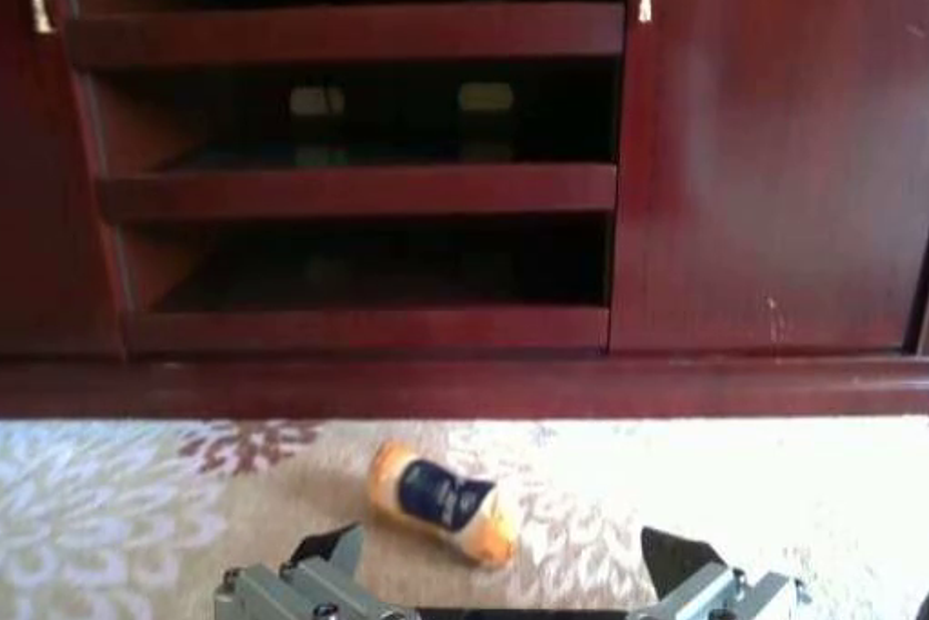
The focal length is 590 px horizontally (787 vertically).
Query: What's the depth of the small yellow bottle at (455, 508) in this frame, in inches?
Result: From the lens, the small yellow bottle at (455, 508) is about 24.8 in away.
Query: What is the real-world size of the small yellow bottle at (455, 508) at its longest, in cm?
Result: The longest measurement of the small yellow bottle at (455, 508) is around 18.1 cm.
